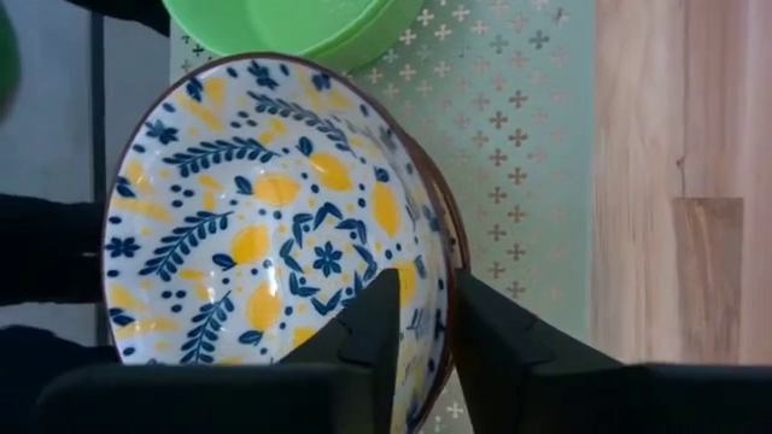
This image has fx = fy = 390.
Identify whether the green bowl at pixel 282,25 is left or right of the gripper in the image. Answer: Left.
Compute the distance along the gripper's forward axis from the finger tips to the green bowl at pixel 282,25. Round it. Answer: 0.11 m.
